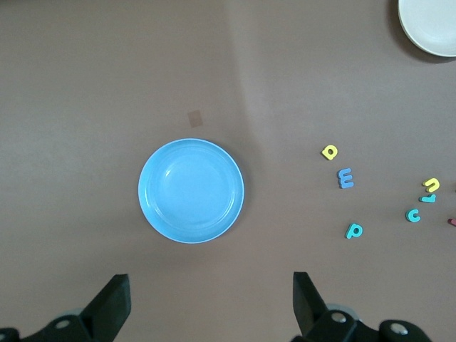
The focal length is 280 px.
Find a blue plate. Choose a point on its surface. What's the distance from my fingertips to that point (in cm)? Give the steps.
Where the fingertips would meet: pixel (212, 278), depth ≈ 16.4 cm
Blue plate: pixel (190, 188), depth ≈ 53.5 cm
Forward = object depth - fingertip depth = 53.5 - 16.4 = 37.1 cm
Right of the fingertips ≈ -6.6 cm
Down from the fingertips ≈ -3.4 cm
Straight-line distance = √(forward² + right² + down²) = √(37.1² + (-6.6)² + (-3.4)²) = 37.8 cm
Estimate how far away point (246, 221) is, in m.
0.54
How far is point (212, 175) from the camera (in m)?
0.53
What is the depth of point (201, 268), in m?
0.55
